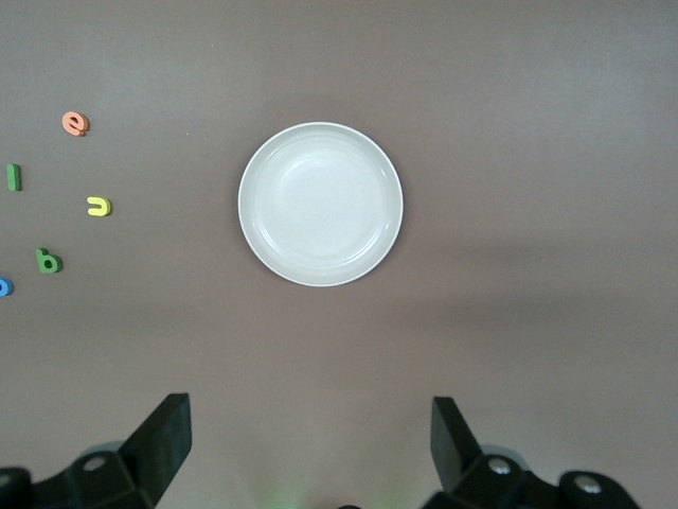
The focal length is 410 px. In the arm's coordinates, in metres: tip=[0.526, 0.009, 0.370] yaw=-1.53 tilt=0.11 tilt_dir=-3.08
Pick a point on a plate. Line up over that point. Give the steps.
Plate: at (321, 193)
Going straight down, the gripper lands at: (329, 238)
Error right in the image ≈ -0.009 m
Error up in the image ≈ 0.056 m
Image right, in the arm's axes = (cos(yaw), sin(yaw)) = (cos(-1.53), sin(-1.53)) = (0.041, -0.999)
Image up, in the arm's axes = (-sin(yaw), cos(yaw)) = (0.999, 0.041)
Move = error right × image right + error up × image up = -0.009 × (0.041, -0.999) + 0.056 × (0.999, 0.041) = (0.056, 0.011) m
Target = tip + move = (0.526, 0.009) + (0.056, 0.011) = (0.582, 0.020) m
Length of the move = √(0.056² + 0.011²) = 0.057 m
Lined up before the move (within 0.02 m)? 0.057 ≥ 0.02, so no
